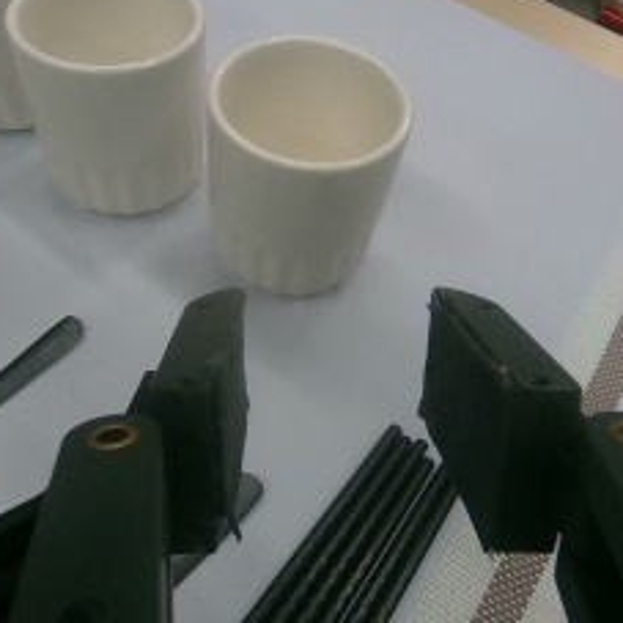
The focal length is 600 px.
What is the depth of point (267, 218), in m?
0.183
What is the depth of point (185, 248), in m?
0.228
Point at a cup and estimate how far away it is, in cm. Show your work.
Pixel: (308, 100)
Opposite edges: (310, 39), (310, 292)
Apparent size = 292 − 39 = 253 px
Actual size ≈ 8.4 cm
Depth = focal length × actual size / apparent size = 600 × 8.4 / 253 = 19.9 cm
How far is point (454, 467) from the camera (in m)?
0.089
